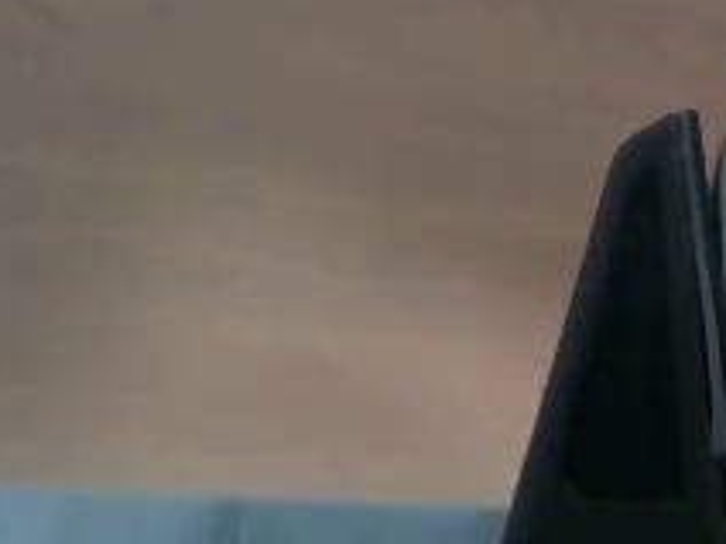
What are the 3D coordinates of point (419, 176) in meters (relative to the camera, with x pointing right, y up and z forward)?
(0.015, 0.024, 0.286)

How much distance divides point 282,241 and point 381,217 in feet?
0.08

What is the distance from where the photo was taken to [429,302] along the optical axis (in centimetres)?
27.8

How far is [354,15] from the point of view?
0.29 m

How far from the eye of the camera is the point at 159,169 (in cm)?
29.1

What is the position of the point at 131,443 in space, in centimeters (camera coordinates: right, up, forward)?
(-5.0, -3.9, 27.8)

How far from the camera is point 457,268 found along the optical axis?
28.0 centimetres

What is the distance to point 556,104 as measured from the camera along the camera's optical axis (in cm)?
28.3

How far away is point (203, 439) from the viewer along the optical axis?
0.905 feet

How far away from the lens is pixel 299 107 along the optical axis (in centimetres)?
29.1

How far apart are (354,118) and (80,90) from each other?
6.5cm

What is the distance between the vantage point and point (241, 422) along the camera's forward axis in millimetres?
276

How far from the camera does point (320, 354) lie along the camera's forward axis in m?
0.28

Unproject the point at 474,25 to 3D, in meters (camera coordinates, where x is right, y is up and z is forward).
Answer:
(0.029, 0.064, 0.290)

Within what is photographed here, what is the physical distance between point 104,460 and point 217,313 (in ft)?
0.13
